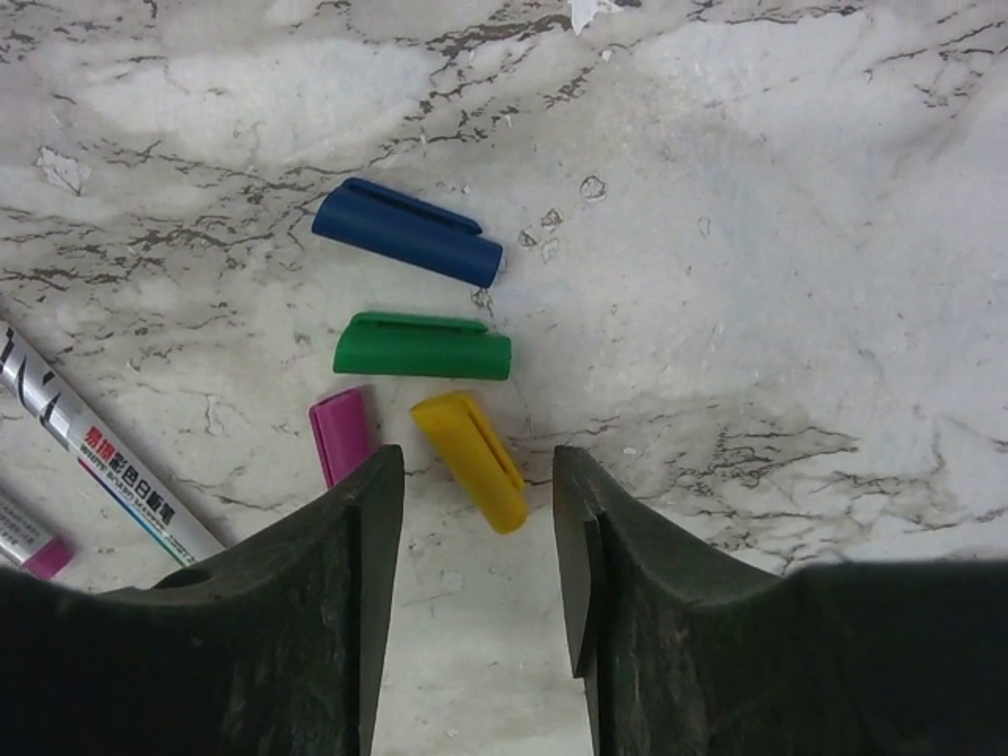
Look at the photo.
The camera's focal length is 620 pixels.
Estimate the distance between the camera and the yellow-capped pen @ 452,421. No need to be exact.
around 15 cm
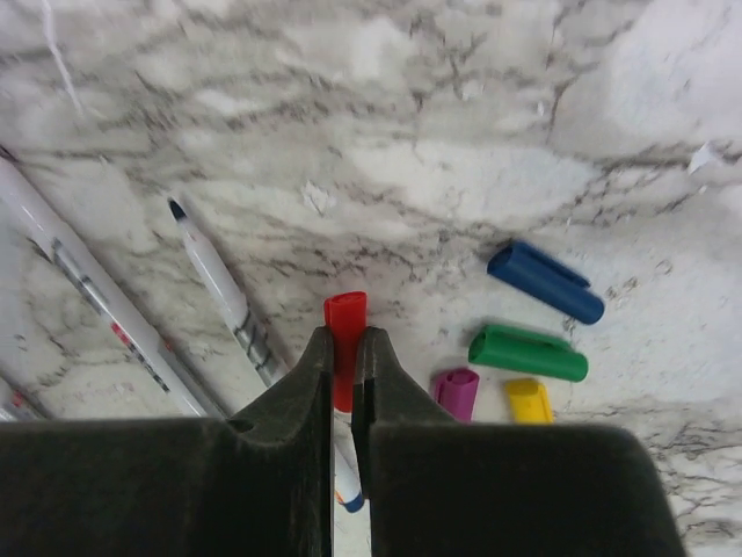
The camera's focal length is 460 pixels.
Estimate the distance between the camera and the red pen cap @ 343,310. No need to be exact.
around 14 cm
